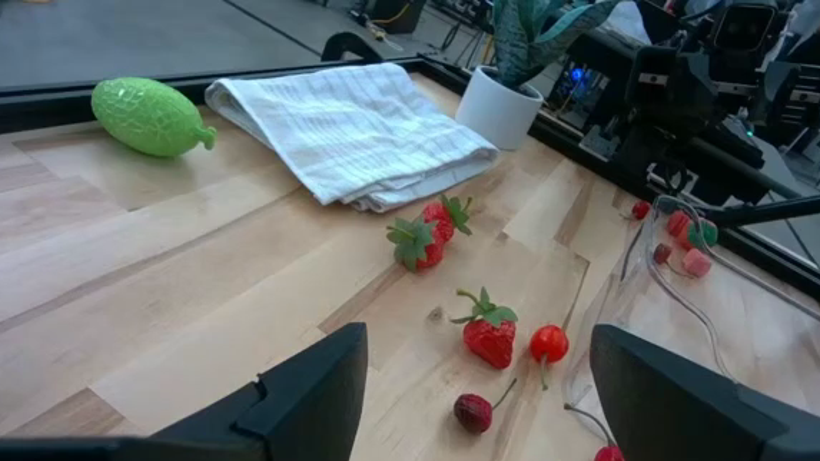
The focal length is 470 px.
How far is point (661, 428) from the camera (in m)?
0.079
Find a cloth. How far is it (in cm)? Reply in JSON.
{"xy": [369, 143], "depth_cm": 42.1}
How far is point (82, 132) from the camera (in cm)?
29.3
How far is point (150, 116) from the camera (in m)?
0.290
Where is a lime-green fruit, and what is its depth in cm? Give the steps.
Position in the image: (146, 115)
Edge pixels: (137, 150), (168, 88)
Size in pixels = √((168 - 137)² + (150 - 88)²) = 69 px
Actual size ≈ 4.5 cm
Depth = focal length · actual size / size in pixels = 470 · 4.5 / 69 = 30.7 cm
